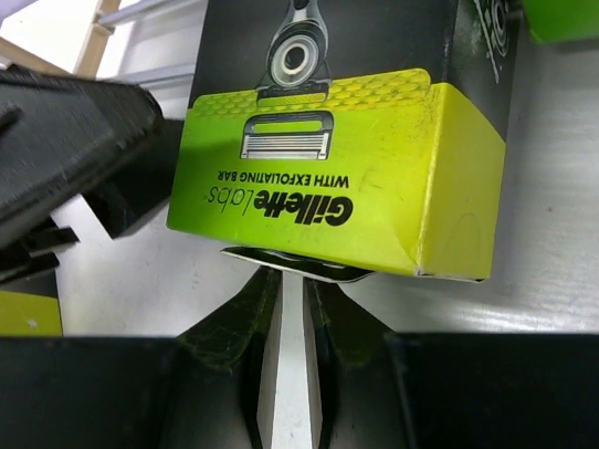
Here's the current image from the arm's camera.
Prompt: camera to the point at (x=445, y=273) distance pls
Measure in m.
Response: I'd say 0.105 m.

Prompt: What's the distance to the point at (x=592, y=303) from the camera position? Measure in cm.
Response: Estimated at 13.4 cm.

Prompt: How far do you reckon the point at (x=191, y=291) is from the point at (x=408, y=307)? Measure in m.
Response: Best guess: 0.123 m.

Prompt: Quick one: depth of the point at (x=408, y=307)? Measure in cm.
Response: About 16.7 cm from the camera.

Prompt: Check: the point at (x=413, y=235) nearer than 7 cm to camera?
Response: nope

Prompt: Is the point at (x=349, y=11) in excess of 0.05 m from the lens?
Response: yep

